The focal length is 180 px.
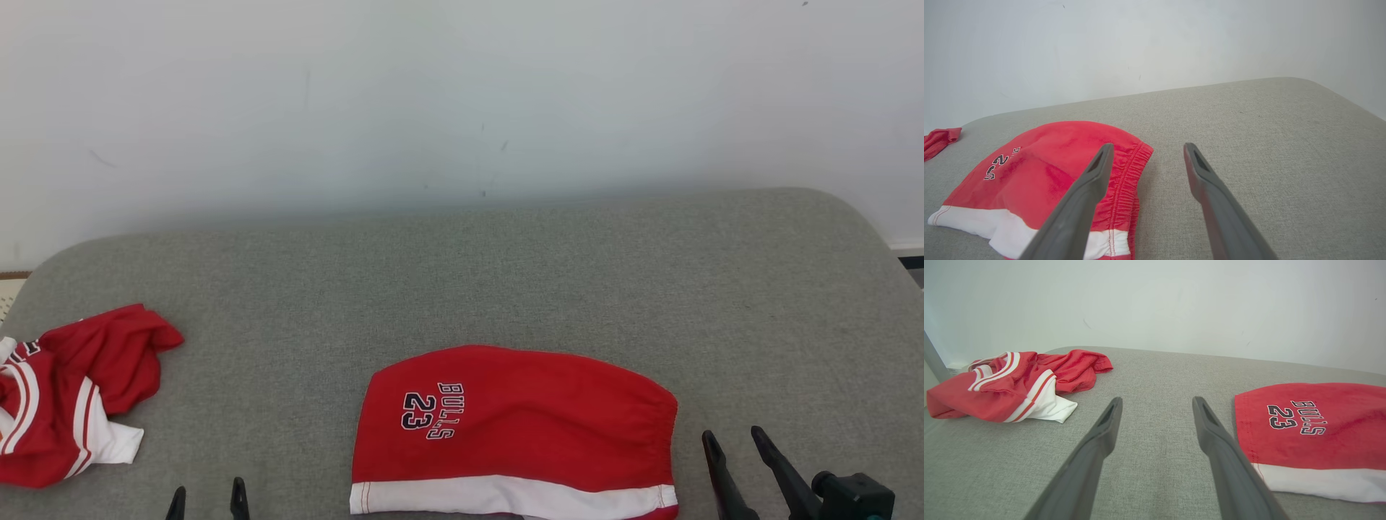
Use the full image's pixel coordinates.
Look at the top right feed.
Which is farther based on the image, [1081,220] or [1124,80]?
[1124,80]

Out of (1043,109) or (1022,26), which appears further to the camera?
(1022,26)

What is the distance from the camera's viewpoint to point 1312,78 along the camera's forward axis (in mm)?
557

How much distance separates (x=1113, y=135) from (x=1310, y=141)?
0.252 m

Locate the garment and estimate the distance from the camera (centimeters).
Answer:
[1043, 170], 18.8 centimeters

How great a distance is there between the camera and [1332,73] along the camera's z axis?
1.777ft

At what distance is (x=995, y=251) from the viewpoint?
0.182 metres

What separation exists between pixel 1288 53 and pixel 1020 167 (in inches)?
28.10

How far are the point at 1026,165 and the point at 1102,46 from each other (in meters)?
0.473

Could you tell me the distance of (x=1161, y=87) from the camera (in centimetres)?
62.1

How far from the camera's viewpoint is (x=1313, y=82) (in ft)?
1.295

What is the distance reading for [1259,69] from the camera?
0.558 meters

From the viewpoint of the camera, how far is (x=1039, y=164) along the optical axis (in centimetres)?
19.5

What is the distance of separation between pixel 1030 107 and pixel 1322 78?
1074 millimetres

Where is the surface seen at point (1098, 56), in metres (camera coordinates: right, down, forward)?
(-0.183, -0.243, 0.579)

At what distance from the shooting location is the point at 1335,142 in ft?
0.713

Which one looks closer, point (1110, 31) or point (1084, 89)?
point (1110, 31)

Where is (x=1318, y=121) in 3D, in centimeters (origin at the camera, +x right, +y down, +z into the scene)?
(24.7, -1.2, 25.5)
